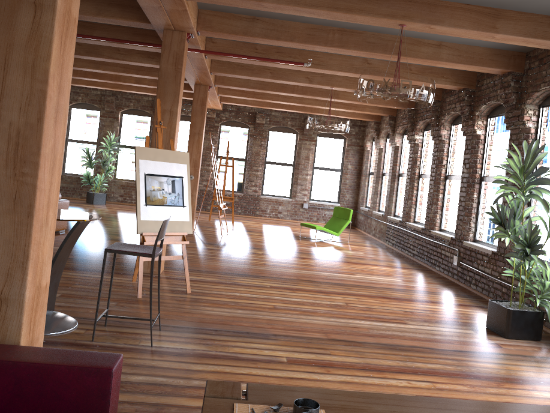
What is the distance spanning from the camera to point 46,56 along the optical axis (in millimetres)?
2302

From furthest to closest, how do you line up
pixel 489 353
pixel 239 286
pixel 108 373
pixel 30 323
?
1. pixel 239 286
2. pixel 489 353
3. pixel 30 323
4. pixel 108 373

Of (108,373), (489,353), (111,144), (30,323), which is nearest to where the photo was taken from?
(108,373)

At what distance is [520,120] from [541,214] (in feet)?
4.16

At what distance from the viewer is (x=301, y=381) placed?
384 cm

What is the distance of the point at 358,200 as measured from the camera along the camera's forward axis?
1610 centimetres

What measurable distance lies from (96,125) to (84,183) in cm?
191

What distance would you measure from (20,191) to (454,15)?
4.62 m

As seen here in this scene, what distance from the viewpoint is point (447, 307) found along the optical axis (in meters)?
6.69

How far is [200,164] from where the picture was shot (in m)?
11.1

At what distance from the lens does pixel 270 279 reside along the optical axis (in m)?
7.25

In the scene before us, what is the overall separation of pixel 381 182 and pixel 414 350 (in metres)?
9.73

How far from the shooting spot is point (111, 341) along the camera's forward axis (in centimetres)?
424

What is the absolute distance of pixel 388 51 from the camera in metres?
6.78

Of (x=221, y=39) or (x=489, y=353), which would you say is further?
(x=221, y=39)

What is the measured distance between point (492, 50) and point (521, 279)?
3.03 m

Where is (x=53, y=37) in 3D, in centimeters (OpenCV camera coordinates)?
(-97, -74, 230)

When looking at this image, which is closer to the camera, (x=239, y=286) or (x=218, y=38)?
(x=239, y=286)

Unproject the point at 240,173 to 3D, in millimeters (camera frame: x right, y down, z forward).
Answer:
(-1037, -1015, 16138)

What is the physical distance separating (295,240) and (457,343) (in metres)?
6.71

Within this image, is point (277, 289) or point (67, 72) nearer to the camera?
point (67, 72)

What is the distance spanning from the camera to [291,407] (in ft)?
6.94

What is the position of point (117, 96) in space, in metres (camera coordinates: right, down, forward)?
(-4.62, -3.22, 15.56)
